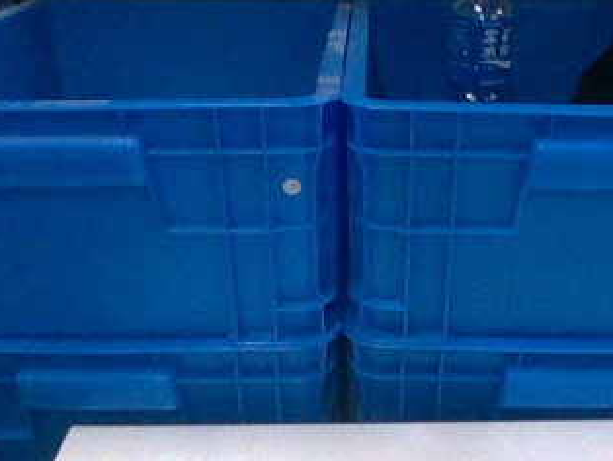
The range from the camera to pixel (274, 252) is 47.8 centimetres.
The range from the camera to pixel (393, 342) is 50.2 centimetres.
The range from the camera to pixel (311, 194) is 46.8 centimetres.
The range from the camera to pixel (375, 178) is 46.5 centimetres.
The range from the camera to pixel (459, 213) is 46.7 centimetres.
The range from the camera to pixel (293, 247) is 48.1 centimetres.
